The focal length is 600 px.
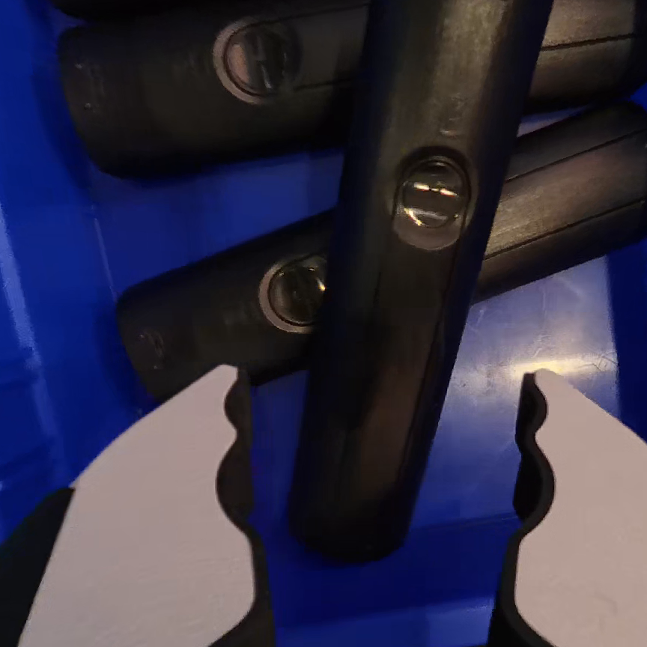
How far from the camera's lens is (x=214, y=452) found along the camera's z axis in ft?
0.324

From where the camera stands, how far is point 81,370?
0.617 ft

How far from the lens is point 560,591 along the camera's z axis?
6.8 centimetres

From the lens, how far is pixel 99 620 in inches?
2.73

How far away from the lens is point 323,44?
0.187 m

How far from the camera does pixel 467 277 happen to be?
16.3 centimetres

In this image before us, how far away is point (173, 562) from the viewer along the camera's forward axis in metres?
0.077

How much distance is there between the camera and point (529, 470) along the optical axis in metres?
0.096
